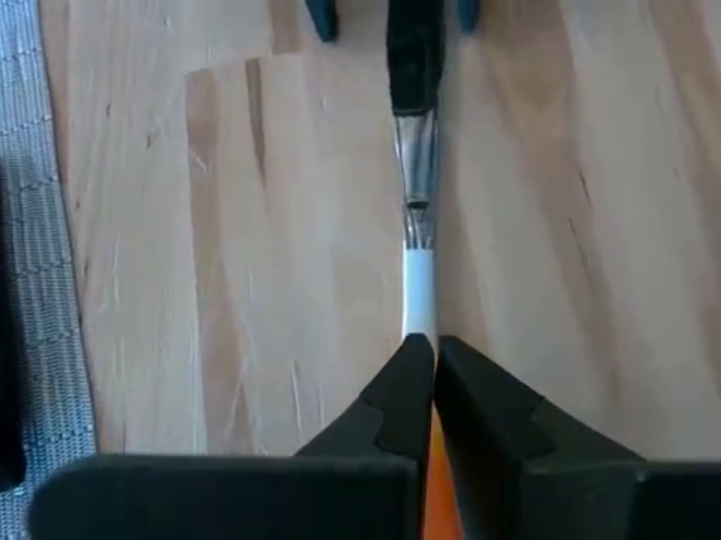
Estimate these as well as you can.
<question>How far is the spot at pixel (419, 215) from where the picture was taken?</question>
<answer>0.146 meters</answer>
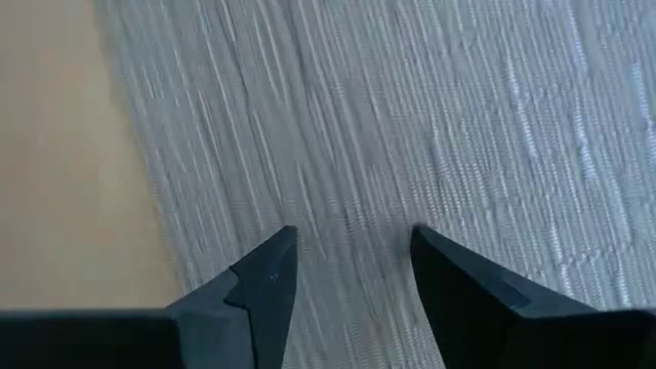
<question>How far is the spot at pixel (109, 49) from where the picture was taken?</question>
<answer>0.110 meters</answer>
